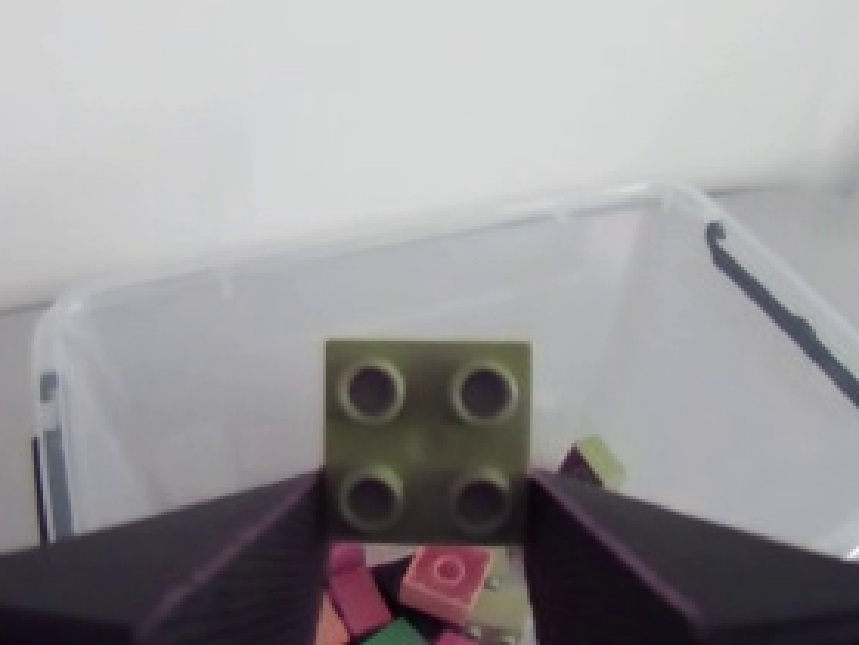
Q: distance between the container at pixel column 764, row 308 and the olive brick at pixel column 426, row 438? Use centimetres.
They're about 23.3 cm apart.
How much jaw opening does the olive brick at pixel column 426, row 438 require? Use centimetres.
Close to 3.0 cm.
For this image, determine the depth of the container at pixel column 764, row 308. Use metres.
0.280 m, roughly.
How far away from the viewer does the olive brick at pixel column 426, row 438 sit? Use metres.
0.100 m from the camera.
